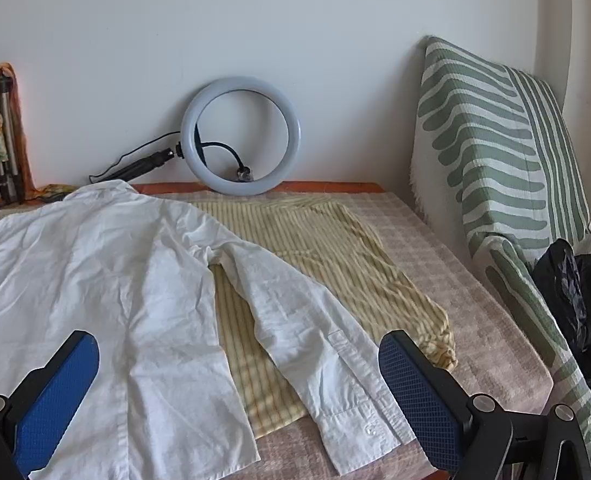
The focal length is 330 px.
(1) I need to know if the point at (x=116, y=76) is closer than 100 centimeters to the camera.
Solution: Yes
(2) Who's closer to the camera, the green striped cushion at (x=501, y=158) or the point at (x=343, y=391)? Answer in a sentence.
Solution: Of the green striped cushion at (x=501, y=158) and the point at (x=343, y=391), the camera is closer to the point at (x=343, y=391).
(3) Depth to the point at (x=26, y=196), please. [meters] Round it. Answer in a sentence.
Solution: The point at (x=26, y=196) sits 0.58 meters from the camera.
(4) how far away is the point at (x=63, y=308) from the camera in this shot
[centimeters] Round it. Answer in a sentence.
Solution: Seen from the camera, the point at (x=63, y=308) lies at a depth of 34 centimeters.
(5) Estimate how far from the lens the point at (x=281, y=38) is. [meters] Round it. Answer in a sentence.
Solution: In camera coordinates, the point at (x=281, y=38) has a depth of 0.61 meters.
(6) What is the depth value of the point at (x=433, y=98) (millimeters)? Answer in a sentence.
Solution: In this image, the depth of the point at (x=433, y=98) is roughly 685 millimeters.
